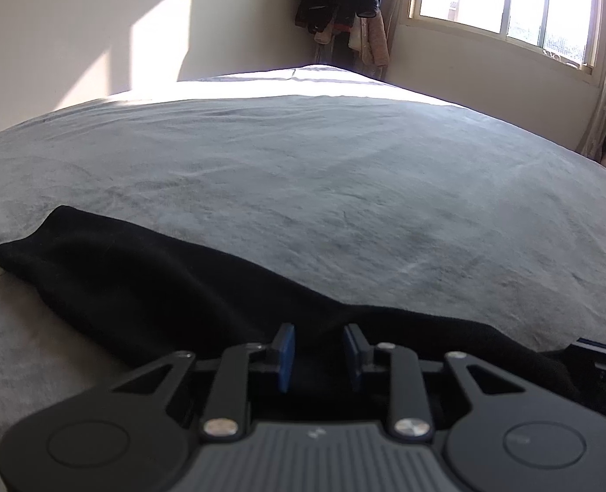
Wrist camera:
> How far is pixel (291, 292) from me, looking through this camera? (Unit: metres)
It's about 0.177 m away.
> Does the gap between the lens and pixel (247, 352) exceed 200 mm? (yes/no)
No.
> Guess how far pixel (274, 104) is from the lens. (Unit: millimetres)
Roughly 642 mm from the viewpoint.
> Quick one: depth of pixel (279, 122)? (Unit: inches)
I'd estimate 20.3 in.
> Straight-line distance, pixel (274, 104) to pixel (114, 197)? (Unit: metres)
0.463 m or so.
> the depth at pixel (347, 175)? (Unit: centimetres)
About 34.5 cm from the camera.
